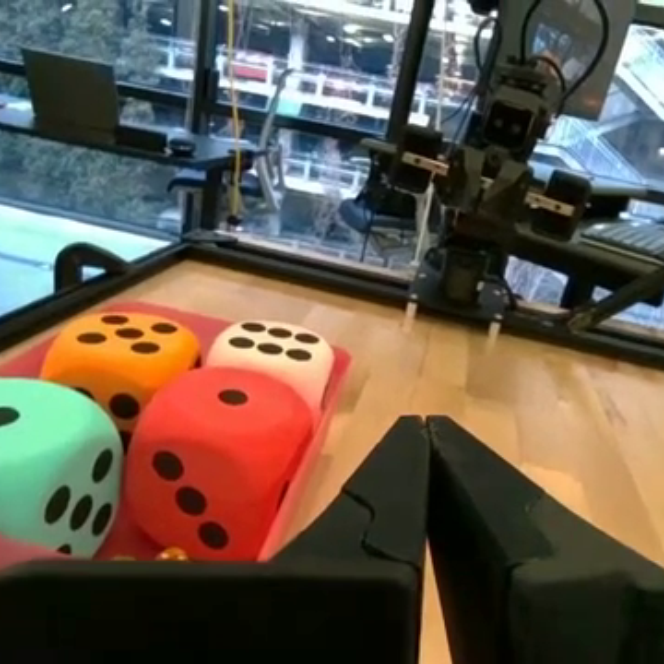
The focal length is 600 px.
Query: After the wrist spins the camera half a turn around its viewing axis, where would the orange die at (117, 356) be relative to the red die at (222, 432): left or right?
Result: Right.
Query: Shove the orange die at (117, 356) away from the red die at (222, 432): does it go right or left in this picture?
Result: Left.
